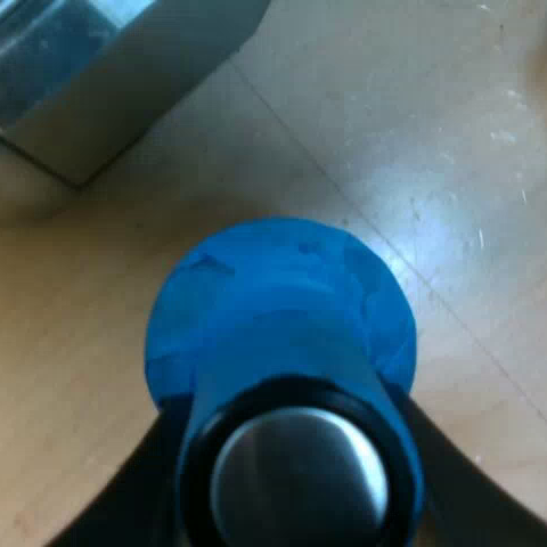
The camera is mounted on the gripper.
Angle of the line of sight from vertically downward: 4 degrees
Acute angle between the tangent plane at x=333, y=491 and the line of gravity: 82 degrees
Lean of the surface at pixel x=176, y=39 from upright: 12 degrees
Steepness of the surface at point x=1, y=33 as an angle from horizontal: 10 degrees
